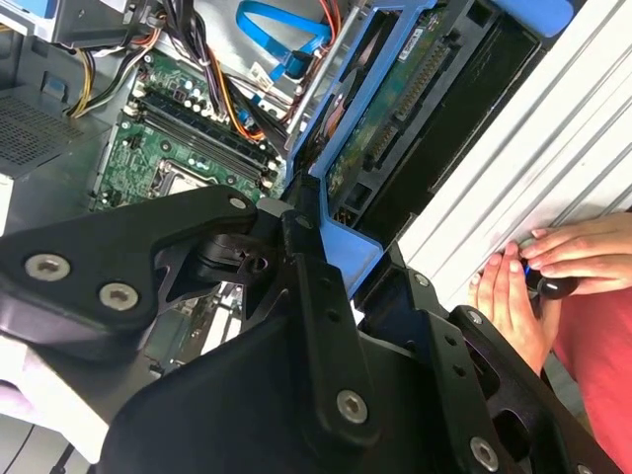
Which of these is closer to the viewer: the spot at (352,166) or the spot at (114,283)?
In the comparison between the spot at (352,166) and the spot at (114,283), the closer to the camera is the spot at (114,283).
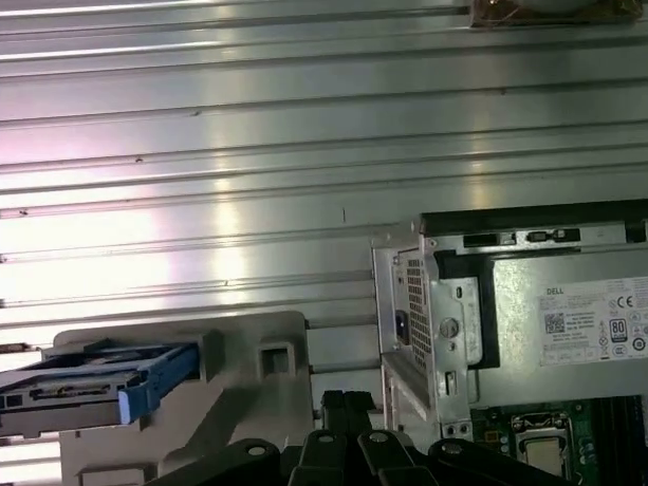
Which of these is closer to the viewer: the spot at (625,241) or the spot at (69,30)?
In the comparison between the spot at (625,241) and the spot at (69,30), the closer to the camera is the spot at (625,241).
